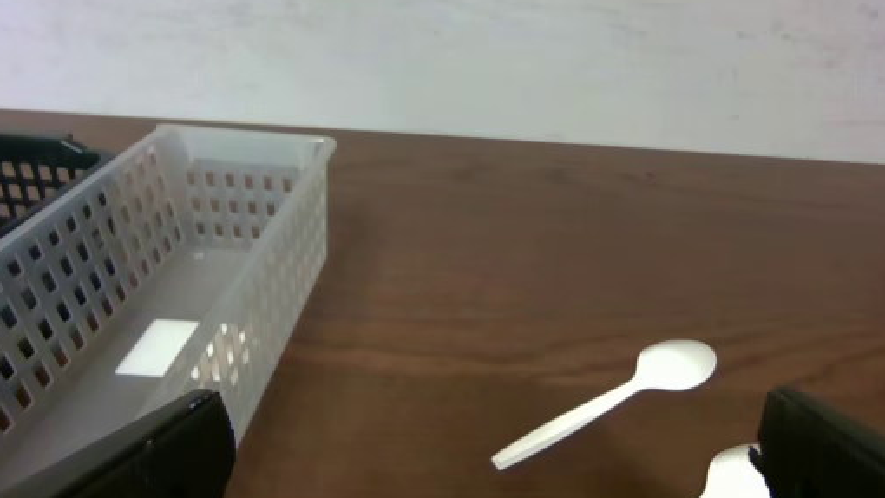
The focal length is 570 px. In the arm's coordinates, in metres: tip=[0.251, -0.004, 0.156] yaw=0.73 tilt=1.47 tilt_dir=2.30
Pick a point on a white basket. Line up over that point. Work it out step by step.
White basket: at (144, 302)
Going straight down, the gripper lands: below the picture
Offset right in the picture ≈ -0.210 m
Offset up in the picture ≈ 0.216 m
Picture right, in the arm's axes = (cos(yaw), sin(yaw)) = (cos(0.73), sin(0.73)) = (0.745, 0.667)
Picture up, in the arm's axes = (-sin(yaw), cos(yaw)) = (-0.667, 0.745)
Move = offset right · picture right + offset up · picture up = -0.210 · (0.745, 0.667) + 0.216 · (-0.667, 0.745) = (-0.301, 0.021) m
New position = tip + move = (0.251, -0.004) + (-0.301, 0.021) = (-0.050, 0.017) m
Length of the move = √((-0.301)² + 0.021²) = 0.302 m
Lined up before moving (within 0.02 m)? 0.302 ≥ 0.02, so no
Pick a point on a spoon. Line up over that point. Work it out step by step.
Spoon: at (606, 401)
Going straight down, the gripper lands: below the picture
Offset right in the picture ≈ 0.075 m
Offset up in the picture ≈ 0.160 m
Picture right, in the arm's axes = (cos(yaw), sin(yaw)) = (cos(0.73), sin(0.73)) = (0.745, 0.667)
Picture up, in the arm's axes = (-sin(yaw), cos(yaw)) = (-0.667, 0.745)
Move = offset right · picture right + offset up · picture up = 0.075 · (0.745, 0.667) + 0.160 · (-0.667, 0.745) = (-0.051, 0.169) m
New position = tip + move = (0.251, -0.004) + (-0.051, 0.169) = (0.200, 0.165) m
Length of the move = √((-0.051)² + 0.169²) = 0.177 m
Lined up before moving (within 0.02 m)? 0.177 ≥ 0.02, so no
